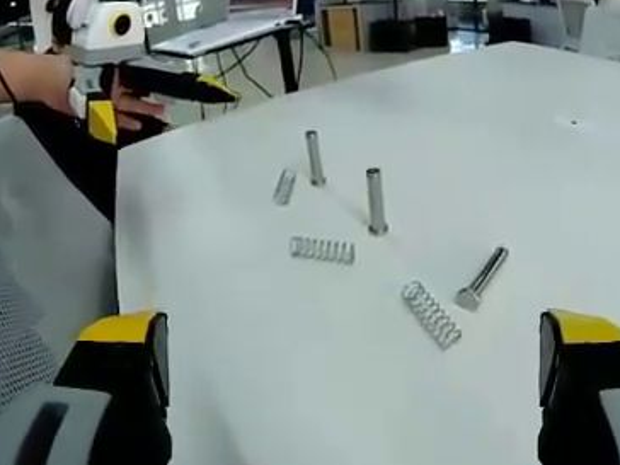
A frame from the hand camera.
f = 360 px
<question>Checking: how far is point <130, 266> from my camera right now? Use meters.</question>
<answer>0.33</answer>
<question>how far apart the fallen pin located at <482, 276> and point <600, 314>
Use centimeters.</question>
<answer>10</answer>
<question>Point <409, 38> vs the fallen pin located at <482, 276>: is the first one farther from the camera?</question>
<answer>yes</answer>
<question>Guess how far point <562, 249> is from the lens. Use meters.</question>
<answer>0.26</answer>
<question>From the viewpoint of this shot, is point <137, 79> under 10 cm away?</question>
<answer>no</answer>
